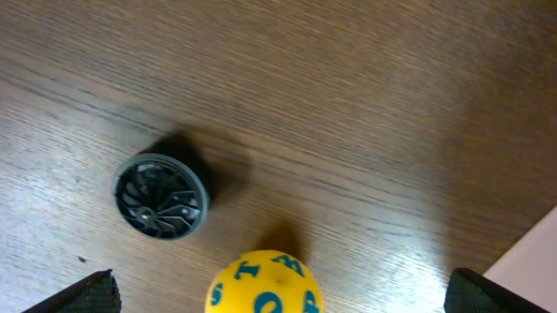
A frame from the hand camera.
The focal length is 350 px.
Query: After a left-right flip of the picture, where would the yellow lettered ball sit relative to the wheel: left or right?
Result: Left
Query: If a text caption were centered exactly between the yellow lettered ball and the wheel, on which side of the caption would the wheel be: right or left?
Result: Left
